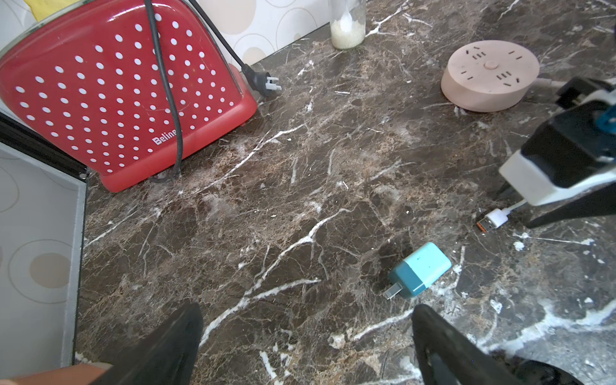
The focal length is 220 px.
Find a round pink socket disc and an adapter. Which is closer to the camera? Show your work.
Round pink socket disc: pixel (490, 76), depth ≈ 27.7 cm
Adapter: pixel (421, 270), depth ≈ 18.9 cm
Comparison: 18.9 < 27.7
Answer: adapter
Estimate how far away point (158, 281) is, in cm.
28.4
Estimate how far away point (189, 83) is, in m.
0.296
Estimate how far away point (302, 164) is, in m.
0.316
